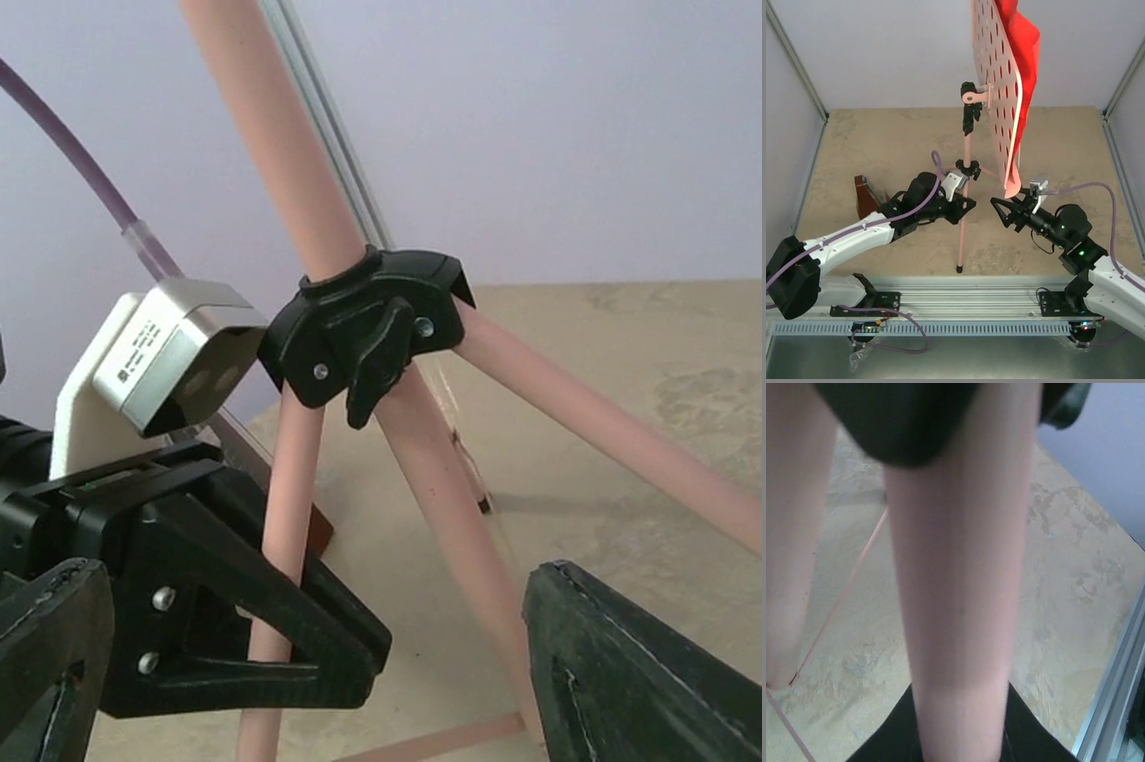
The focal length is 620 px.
To center the joint near (366, 328) on the tool axis, the gripper moves 1.3 centimetres to the right and 0.7 centimetres up.
In the pointing direction, the distance still to close between the jaws and the joint near (366, 328) is 9.3 centimetres.
